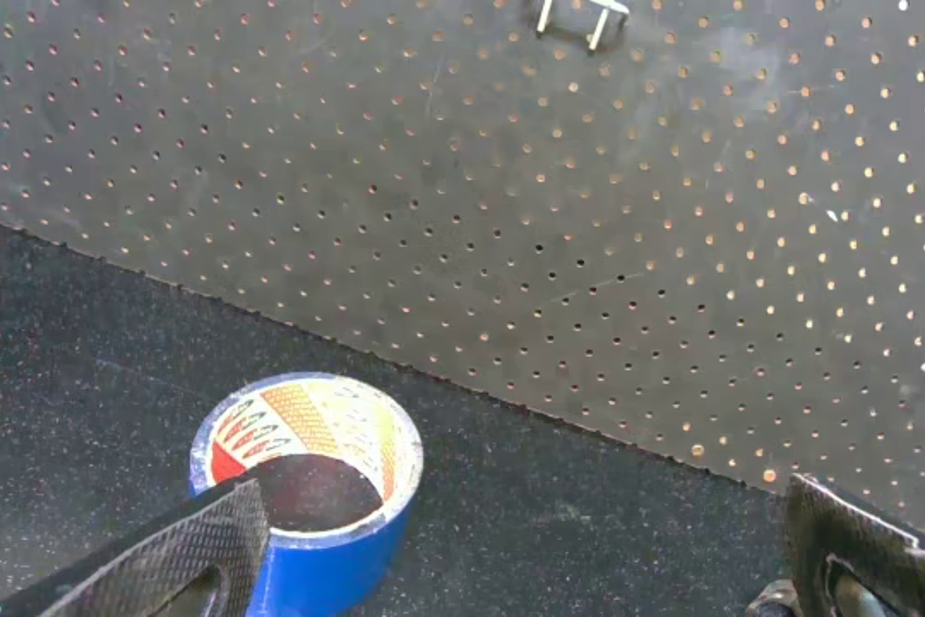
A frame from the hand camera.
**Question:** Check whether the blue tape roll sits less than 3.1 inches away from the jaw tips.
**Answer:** No

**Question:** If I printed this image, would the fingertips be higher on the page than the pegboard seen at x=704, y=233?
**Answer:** No

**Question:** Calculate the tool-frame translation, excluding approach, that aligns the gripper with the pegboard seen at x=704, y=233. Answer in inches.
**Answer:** Right by 3.8 inches / down by 1.4 inches

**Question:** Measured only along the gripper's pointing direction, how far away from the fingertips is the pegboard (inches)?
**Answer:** 9.0 inches

